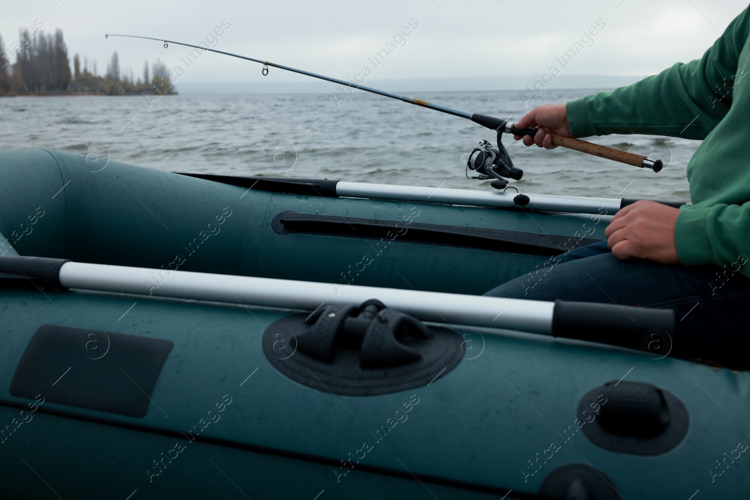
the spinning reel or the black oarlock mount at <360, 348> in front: black oarlock mount
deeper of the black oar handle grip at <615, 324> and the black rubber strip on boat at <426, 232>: black rubber strip on boat
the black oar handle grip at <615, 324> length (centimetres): 13
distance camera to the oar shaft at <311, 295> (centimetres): 93
